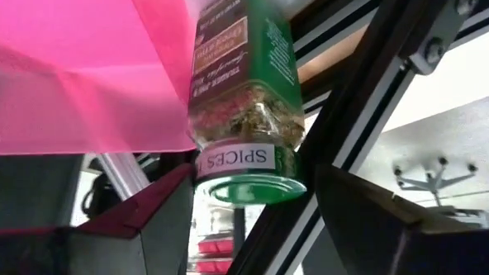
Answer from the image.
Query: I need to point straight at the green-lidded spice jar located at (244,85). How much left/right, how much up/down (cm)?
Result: 0.6 left, then 3.6 up
